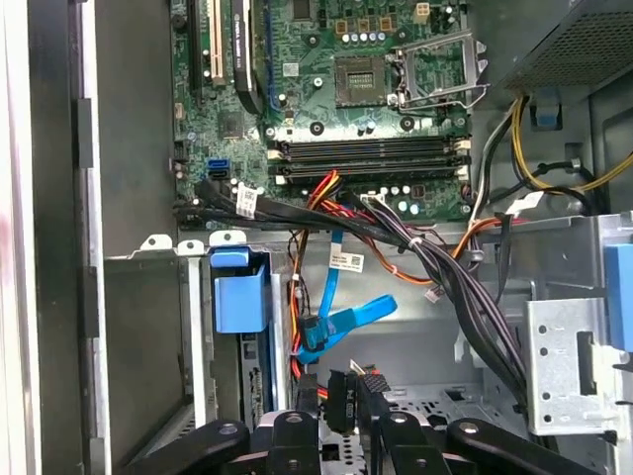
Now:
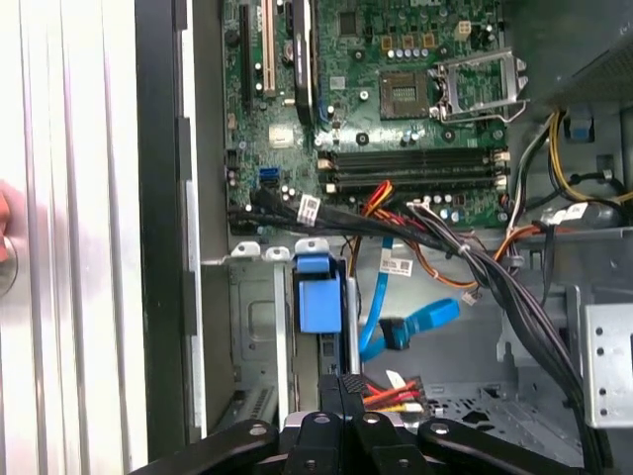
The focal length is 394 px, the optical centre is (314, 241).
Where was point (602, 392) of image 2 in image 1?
[546, 396]
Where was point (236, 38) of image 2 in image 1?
[184, 23]
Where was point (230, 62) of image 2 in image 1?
[178, 49]
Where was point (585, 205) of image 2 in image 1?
[539, 193]
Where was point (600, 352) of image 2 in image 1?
[544, 352]
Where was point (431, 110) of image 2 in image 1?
[389, 97]
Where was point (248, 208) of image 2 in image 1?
[196, 201]
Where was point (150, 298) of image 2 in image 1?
[45, 296]
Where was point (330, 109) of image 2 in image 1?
[281, 97]
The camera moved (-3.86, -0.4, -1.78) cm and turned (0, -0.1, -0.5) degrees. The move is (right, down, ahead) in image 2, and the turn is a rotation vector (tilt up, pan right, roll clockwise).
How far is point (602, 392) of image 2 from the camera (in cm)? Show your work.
Match in image 1: (546, 396)
Lens distortion: small
With the camera's turn undone = (546, 396) rotated by (0, 0.1, 0.5) degrees = (546, 398)
Shift in x = 546 − 602 = -56 px
Pixels from centre = 546 − 314 = 232 px
Depth = (focal length × move right − pixels from centre × move ahead) ÷ shift = (394 × (-3.86) − 232 × (-1.78)) ÷ (-56) = (-1520.84 − (-412.96)) ÷ (-56) = -1107.88 ÷ (-56) = 19.8 cm
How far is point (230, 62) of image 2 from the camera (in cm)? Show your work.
Match in image 1: (178, 49)
Lens distortion: small
With the camera's turn undone = (178, 49) rotated by (0, 0.1, 0.5) degrees = (180, 48)
Shift in x = 180 − 230 = -50 px
Pixels from centre = 180 − 314 = -134 px
Depth = (focal length × move right − pixels from centre × move ahead) ÷ shift = (394 × (-3.86) − (-134) × (-1.78)) ÷ (-50) = (-1520.84 − 238.52) ÷ (-50) = -1759.36 ÷ (-50) = 35.2 cm
